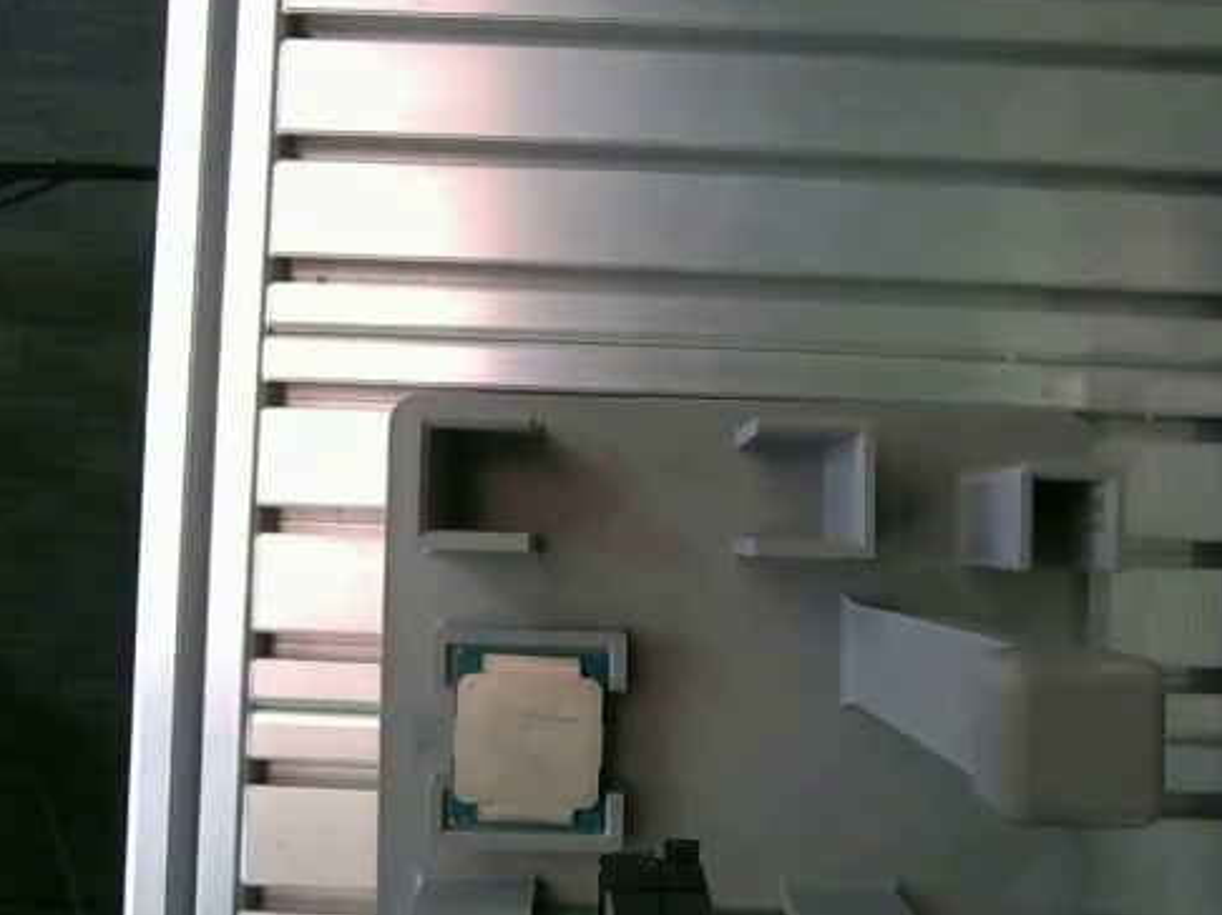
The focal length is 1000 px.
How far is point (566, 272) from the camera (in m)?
0.319
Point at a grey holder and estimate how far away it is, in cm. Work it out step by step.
Location: (1054, 730)
Opposite edges: (982, 795), (1013, 645)
Size in pixels = √((1013 − 982)² + (795 − 645)²) = 153 px
Physical size ≈ 2.7 cm
Depth = focal length × physical size ÷ size in pixels = 1000 × 2.7 ÷ 153 = 17.6 cm
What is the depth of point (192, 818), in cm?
31.8
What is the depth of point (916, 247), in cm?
31.8
